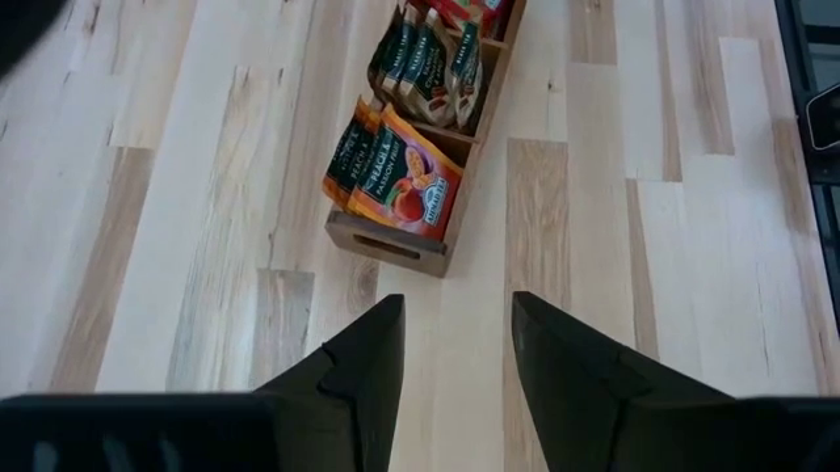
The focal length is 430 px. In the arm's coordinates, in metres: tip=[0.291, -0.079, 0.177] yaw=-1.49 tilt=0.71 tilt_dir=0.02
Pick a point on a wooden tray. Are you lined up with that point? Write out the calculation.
Wooden tray: pixel (377, 241)
Going straight down, the gripper lands at: (424, 366)
Gap right in the image ≈ -0.031 m
Gap up in the image ≈ 0.072 m
Image right, in the arm's axes = (cos(yaw), sin(yaw)) = (cos(-1.49), sin(-1.49)) = (0.081, -0.997)
Image up, in the arm's axes = (-sin(yaw), cos(yaw)) = (0.997, 0.081)
Move = gap right × image right + gap up × image up = -0.031 × (0.081, -0.997) + 0.072 × (0.997, 0.081) = (0.069, 0.037) m
New position = tip + move = (0.291, -0.079) + (0.069, 0.037) = (0.360, -0.042) m
Distance to move = √(0.069² + 0.037²) = 0.078 m
Lined up (within 0.02 m)? 0.078 ≥ 0.02, so no
